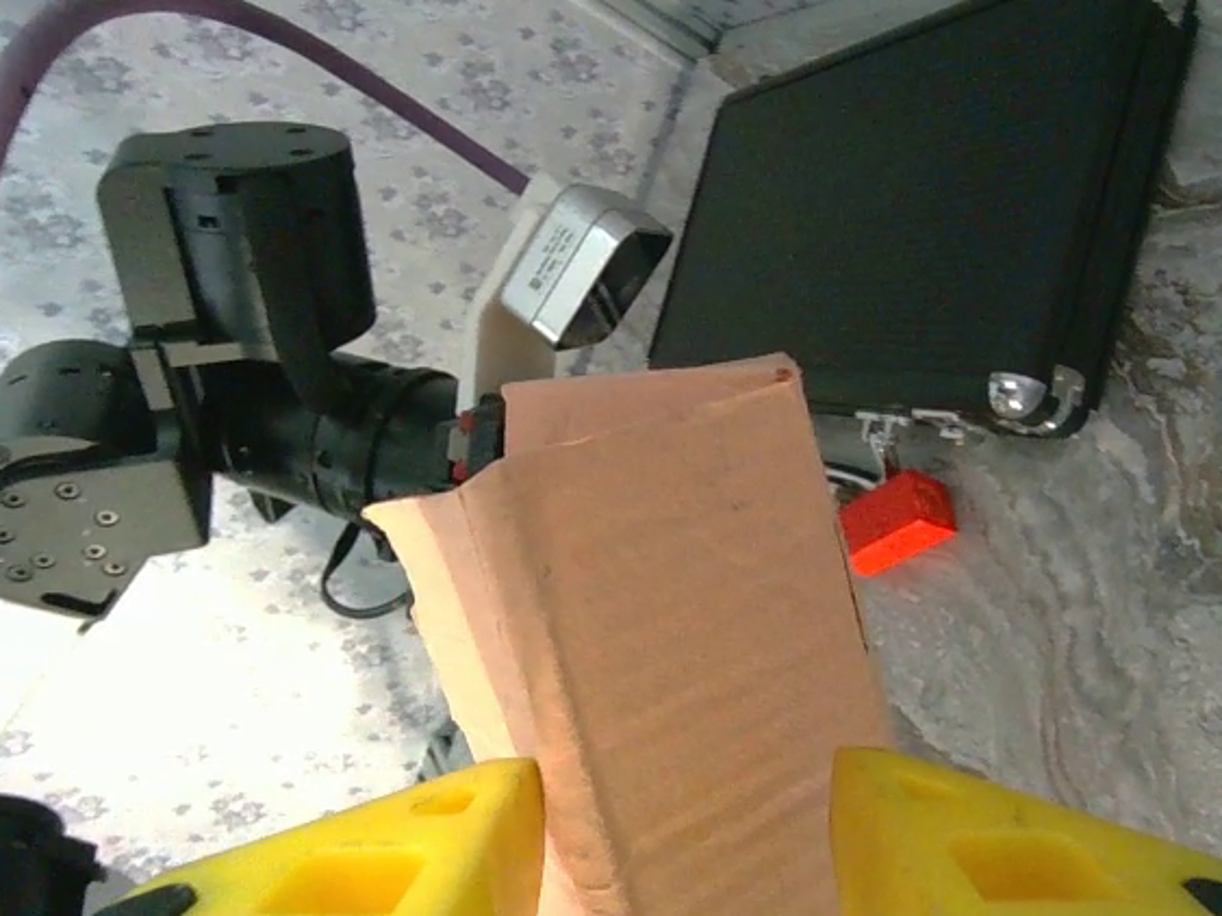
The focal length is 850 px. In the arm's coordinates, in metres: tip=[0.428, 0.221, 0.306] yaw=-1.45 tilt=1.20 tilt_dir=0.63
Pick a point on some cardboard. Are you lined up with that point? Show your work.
Cardboard: at (639, 613)
Where the gripper would land, going straight down: (687, 792)
Offset right in the image ≈ 0.004 m
Offset up in the image ≈ 0.018 m
Image right, in the arm's axes = (cos(yaw), sin(yaw)) = (cos(-1.45), sin(-1.45)) = (0.121, -0.993)
Image up, in the arm's axes = (-sin(yaw), cos(yaw)) = (0.993, 0.121)
Move = offset right × image right + offset up × image up = 0.004 × (0.121, -0.993) + 0.018 × (0.993, 0.121) = (0.018, -0.002) m
Target = tip + move = (0.428, 0.221) + (0.018, -0.002) = (0.446, 0.219) m
Distance to move = √(0.018² + (-0.002)²) = 0.018 m
Lined up (within 0.02 m)? 0.018 < 0.02, so yes
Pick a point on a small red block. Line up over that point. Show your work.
Small red block: at (899, 519)
Where the gripper would land, going straight down: (687, 792)
Offset right in the image ≈ -0.146 m (as if seen from straight overhead; perspective puts the point's pixel right of the landing spot)
Offset up in the image ≈ 0.164 m
Image right, in the arm's axes = (cos(yaw), sin(yaw)) = (cos(-1.45), sin(-1.45)) = (0.121, -0.993)
Image up, in the arm's axes = (-sin(yaw), cos(yaw)) = (0.993, 0.121)
Move = offset right × image right + offset up × image up = -0.146 × (0.121, -0.993) + 0.164 × (0.993, 0.121) = (0.145, 0.165) m
Target = tip + move = (0.428, 0.221) + (0.145, 0.165) = (0.573, 0.386) m
Distance to move = √(0.145² + 0.165²) = 0.220 m
Lined up already (within 0.02 m)? 0.220 ≥ 0.02, so no
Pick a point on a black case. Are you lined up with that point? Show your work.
Black case: at (919, 211)
Where the gripper would land, going straight down: (687, 792)
Offset right in the image ≈ -0.076 m (as if seen from straight overhead; perspective puts the point's pixel right of the landing spot)
Offset up in the image ≈ 0.284 m
Image right, in the arm's axes = (cos(yaw), sin(yaw)) = (cos(-1.45), sin(-1.45)) = (0.121, -0.993)
Image up, in the arm's axes = (-sin(yaw), cos(yaw)) = (0.993, 0.121)
Move = offset right × image right + offset up × image up = -0.076 × (0.121, -0.993) + 0.284 × (0.993, 0.121) = (0.273, 0.110) m
Target = tip + move = (0.428, 0.221) + (0.273, 0.110) = (0.701, 0.331) m
Distance to move = √(0.273² + 0.110²) = 0.294 m
Lined up (within 0.02 m)? 0.294 ≥ 0.02, so no
